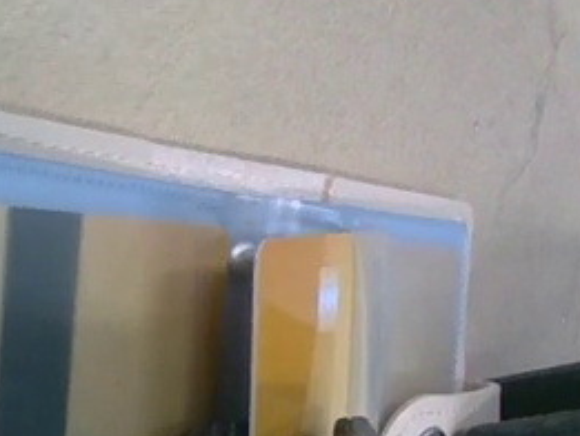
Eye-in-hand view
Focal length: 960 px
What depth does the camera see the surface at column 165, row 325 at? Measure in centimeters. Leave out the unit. 14.0
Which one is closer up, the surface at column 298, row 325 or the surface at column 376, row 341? surface at column 298, row 325
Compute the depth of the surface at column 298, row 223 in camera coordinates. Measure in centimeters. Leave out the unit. 17.1
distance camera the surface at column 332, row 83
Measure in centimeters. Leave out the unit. 17.9
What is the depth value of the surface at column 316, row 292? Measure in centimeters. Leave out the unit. 14.8
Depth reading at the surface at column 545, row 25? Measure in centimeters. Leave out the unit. 25.3
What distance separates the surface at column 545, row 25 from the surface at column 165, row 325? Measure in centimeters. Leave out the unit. 15.7
